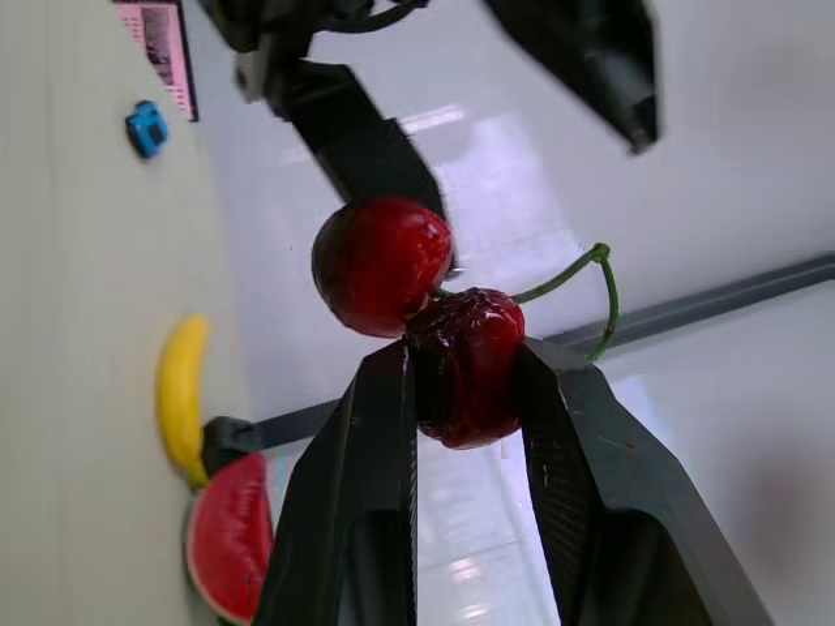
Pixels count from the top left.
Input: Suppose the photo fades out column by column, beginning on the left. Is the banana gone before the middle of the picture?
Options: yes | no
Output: yes
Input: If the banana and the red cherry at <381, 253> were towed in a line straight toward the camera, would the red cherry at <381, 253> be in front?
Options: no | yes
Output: yes
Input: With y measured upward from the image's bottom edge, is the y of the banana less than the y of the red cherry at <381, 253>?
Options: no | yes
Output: yes
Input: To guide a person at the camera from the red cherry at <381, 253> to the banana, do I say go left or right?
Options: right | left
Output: left
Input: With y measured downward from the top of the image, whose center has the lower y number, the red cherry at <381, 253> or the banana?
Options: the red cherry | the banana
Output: the red cherry
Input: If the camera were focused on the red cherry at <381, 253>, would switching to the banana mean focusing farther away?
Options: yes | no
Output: yes
